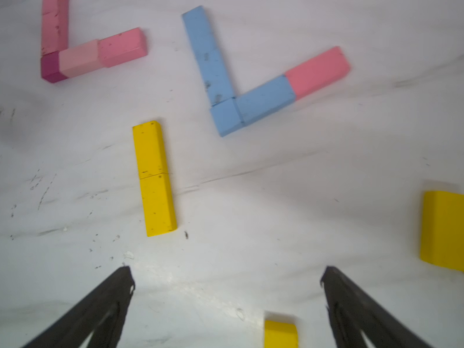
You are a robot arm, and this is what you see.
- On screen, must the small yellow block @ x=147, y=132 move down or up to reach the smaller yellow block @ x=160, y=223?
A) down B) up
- A) down
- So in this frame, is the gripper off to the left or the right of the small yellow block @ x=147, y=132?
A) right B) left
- A) right
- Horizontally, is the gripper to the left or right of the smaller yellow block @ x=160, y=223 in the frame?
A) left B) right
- B) right
